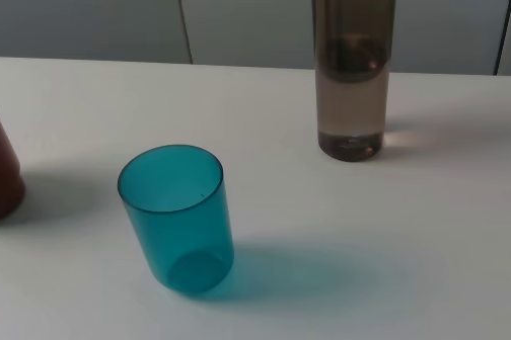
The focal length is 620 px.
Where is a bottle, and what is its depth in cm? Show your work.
Position in the image: (351, 79)
Edge pixels: (315, 80), (387, 80)
Span in pixels = 387 − 315 = 72 px
Actual span ≈ 6.1 cm
Depth = focal length × actual span ÷ span in pixels = 620 × 6.1 ÷ 72 = 52.5 cm
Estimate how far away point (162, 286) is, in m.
0.468
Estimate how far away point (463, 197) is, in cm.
54.3
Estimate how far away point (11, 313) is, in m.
0.452
